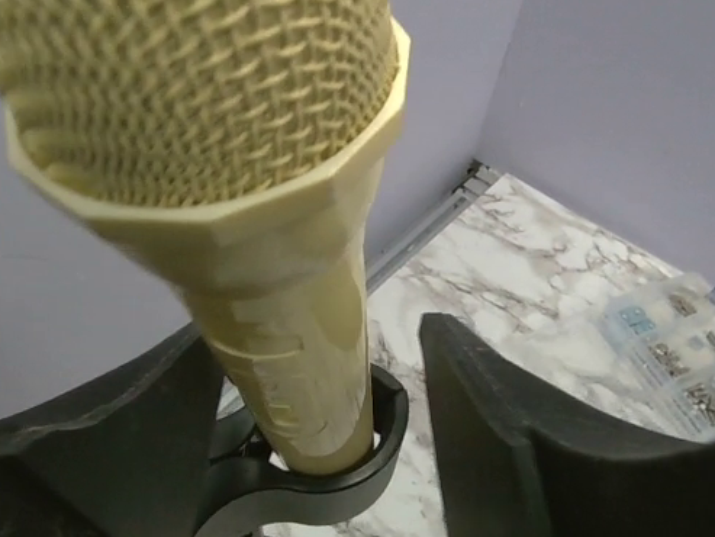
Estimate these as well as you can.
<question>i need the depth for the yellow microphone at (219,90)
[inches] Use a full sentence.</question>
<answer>In camera coordinates, the yellow microphone at (219,90) has a depth of 2.3 in.</answer>
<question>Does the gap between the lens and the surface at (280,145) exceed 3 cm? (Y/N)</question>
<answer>Y</answer>
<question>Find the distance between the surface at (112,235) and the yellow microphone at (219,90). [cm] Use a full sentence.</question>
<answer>The Euclidean distance from the surface at (112,235) to the yellow microphone at (219,90) measures 2.3 cm.</answer>
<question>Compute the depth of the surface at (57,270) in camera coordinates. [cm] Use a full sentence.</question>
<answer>Looking through the camera, the surface at (57,270) is about 31.3 cm away.</answer>
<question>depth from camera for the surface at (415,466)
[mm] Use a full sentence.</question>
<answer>The surface at (415,466) sits 498 mm from the camera.</answer>
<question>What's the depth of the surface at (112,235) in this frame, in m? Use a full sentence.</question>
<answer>Relative to the camera, the surface at (112,235) sits at a depth of 0.067 m.</answer>
